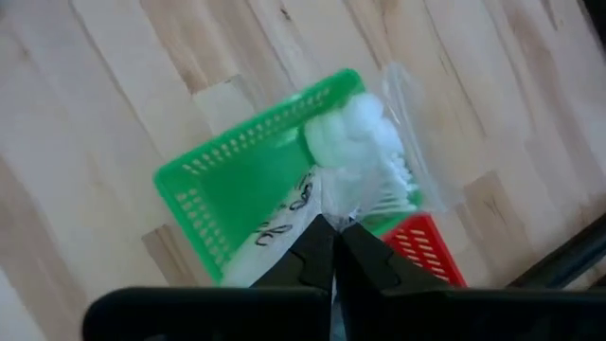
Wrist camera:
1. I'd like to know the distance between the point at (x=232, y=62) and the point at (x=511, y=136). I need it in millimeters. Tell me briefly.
Best guess: 277 mm.
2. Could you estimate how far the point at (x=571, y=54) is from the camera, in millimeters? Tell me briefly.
Close to 318 mm.
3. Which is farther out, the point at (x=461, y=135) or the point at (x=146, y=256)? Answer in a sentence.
The point at (x=461, y=135) is further away.
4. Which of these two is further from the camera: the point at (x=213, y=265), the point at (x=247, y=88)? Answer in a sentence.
It's the point at (x=247, y=88).
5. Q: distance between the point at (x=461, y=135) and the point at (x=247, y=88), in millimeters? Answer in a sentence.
I'd say 205 mm.
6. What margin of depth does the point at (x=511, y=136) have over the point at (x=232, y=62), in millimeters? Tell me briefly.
By about 50 mm.
